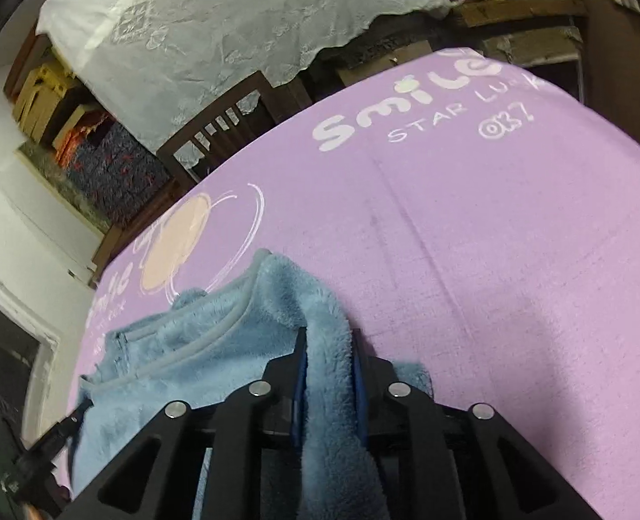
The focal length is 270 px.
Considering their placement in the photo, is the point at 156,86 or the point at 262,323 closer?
the point at 262,323

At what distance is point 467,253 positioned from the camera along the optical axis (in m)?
0.128

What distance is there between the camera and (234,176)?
0.341 metres

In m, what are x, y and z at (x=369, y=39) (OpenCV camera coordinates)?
(0.151, -0.720, 0.661)

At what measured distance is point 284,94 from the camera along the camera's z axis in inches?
31.01

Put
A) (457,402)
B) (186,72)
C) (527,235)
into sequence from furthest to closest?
(186,72) > (527,235) > (457,402)

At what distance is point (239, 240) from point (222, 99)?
55.1cm

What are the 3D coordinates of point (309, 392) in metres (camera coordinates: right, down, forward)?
(-0.004, 0.045, 0.085)

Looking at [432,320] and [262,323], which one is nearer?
[432,320]

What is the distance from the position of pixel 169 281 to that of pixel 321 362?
0.849 ft

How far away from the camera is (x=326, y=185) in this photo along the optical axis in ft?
0.746

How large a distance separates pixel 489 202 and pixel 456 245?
0.038m

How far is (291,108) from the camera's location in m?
0.641

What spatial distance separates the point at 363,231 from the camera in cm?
17.6

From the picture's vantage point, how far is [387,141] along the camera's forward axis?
0.729ft

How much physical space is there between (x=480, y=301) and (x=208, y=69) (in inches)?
36.10

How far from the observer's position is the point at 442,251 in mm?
137

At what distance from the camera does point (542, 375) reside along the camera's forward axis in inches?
2.98

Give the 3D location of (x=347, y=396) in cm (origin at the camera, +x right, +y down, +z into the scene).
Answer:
(0.9, 4.7, 8.6)

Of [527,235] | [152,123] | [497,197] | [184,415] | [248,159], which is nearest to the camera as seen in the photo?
[184,415]

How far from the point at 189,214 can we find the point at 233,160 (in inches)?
4.12

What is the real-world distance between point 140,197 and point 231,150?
68.5cm

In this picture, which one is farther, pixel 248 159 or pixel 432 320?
pixel 248 159
